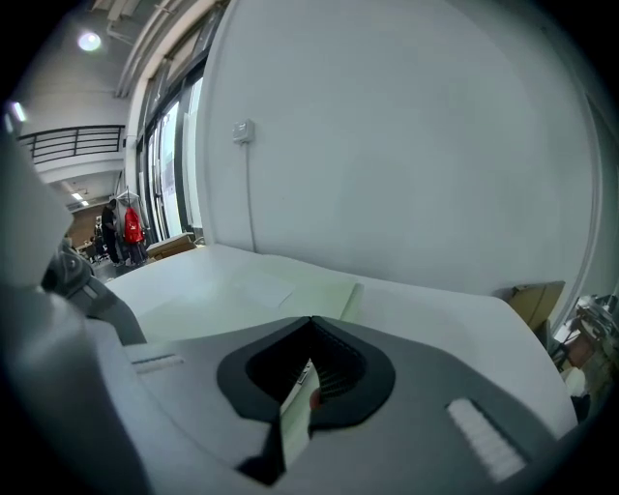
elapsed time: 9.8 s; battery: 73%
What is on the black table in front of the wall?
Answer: The table is actually white, and a pale green, flat-looking item is lying on it.
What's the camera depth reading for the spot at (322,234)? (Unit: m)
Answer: 0.495
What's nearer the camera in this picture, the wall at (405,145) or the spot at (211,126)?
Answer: wall at (405,145)
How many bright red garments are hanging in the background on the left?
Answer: There is one bright red garment hanging there.
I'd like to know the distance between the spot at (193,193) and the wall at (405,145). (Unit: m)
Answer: 1.739
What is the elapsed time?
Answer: The elapsed time is 9.8 s.
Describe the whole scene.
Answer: A grey and black gripper fills the bottom of a wide-angle view, facing a pale table against a plain wall. On the left are tall windows, hanging clothes and a railing on an upper level, and on the right there is a brown cardboard-like item and some clutter.
